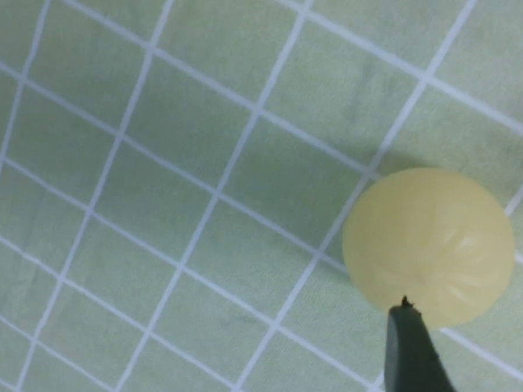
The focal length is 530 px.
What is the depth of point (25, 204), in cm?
24.6
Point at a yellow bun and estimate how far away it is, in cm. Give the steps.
Pixel: (427, 227)
Edges: (349, 215), (510, 276)
Size in pixels = √((510 − 349)² + (276 − 215)²) = 172 px
Physical size ≈ 5.4 cm
Depth = focal length × physical size ÷ size in pixels = 530 × 5.4 ÷ 172 = 16.6 cm
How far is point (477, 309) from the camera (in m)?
0.166
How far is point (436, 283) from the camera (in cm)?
16.2
